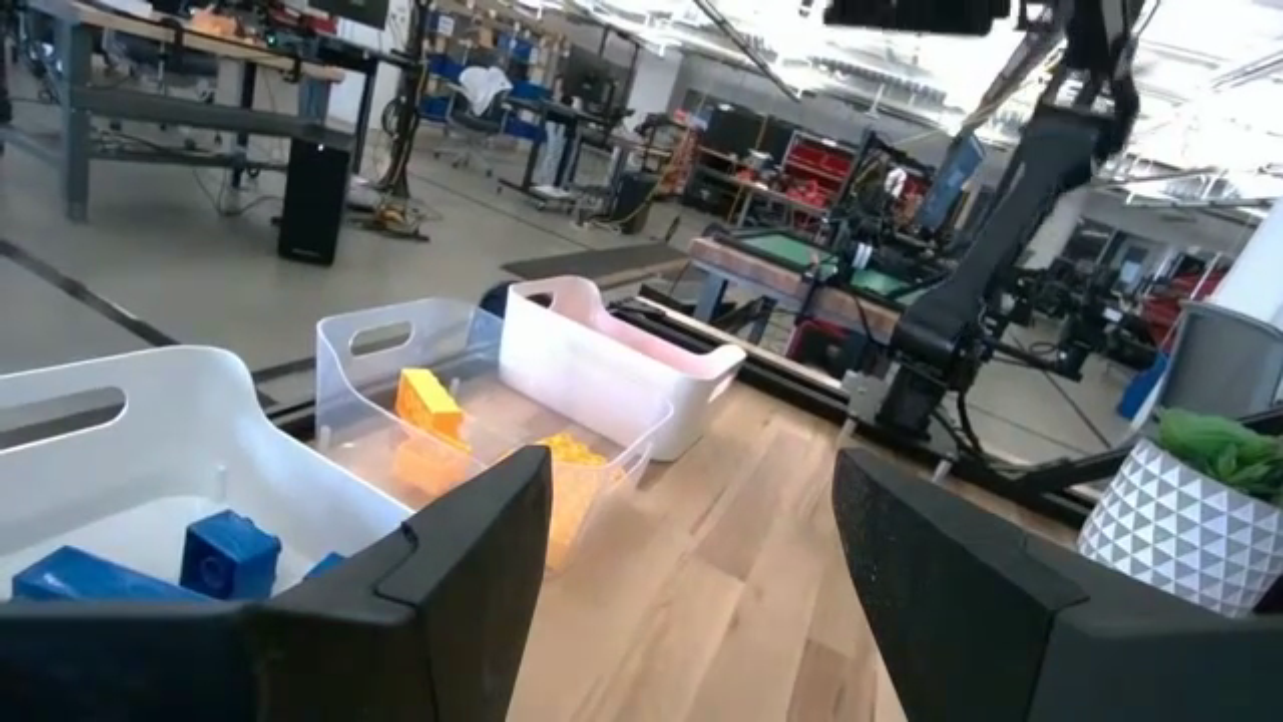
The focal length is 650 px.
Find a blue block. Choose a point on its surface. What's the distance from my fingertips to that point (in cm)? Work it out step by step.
Where the fingertips would meet: at (706, 480), depth ≈ 11.0 cm
Blue block: at (229, 548), depth ≈ 24.8 cm
Ahead = object depth − fingertip depth = 24.8 − 11.0 = 13.8 cm
Right of the fingertips ≈ -17.1 cm
Down from the fingertips ≈ 5.1 cm
Total distance = √(ahead² + right² + down²) = √(13.8² + (-17.1)² + 5.1²) = 22.6 cm
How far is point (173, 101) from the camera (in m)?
2.761
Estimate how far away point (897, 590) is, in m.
0.086
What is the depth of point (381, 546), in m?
0.070
